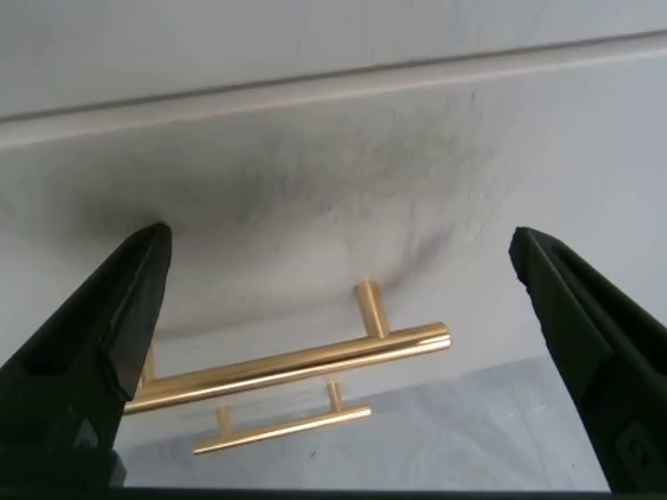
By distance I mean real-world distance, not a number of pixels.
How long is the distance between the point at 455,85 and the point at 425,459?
1.910 ft

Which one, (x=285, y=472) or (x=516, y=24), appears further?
(x=285, y=472)

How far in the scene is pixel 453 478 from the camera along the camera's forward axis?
0.595 metres

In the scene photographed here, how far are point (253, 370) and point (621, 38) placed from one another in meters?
0.178

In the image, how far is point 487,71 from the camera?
0.422 ft

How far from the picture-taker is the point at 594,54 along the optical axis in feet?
0.442

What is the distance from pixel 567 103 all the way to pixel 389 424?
556 millimetres

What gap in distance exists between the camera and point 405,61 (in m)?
0.121

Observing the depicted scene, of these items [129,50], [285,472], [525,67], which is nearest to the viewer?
[129,50]

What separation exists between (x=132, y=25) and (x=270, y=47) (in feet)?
0.099

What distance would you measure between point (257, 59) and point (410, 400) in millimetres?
601

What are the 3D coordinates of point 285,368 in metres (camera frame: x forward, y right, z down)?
(0.202, -0.022, 0.053)

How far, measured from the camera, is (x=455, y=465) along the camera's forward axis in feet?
1.976

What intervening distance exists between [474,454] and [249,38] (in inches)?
24.89

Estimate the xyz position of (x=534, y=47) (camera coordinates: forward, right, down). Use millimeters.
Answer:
(128, 56, -56)

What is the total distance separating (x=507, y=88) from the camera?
134 millimetres

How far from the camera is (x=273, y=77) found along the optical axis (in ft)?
0.369

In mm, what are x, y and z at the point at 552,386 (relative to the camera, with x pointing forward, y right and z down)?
(654, 307, 192)

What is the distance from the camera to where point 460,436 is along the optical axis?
2.029 feet

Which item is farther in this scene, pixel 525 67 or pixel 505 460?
pixel 505 460

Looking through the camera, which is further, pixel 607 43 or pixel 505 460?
pixel 505 460

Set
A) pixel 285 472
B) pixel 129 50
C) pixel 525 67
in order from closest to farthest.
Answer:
pixel 129 50 → pixel 525 67 → pixel 285 472

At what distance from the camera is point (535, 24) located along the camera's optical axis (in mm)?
122
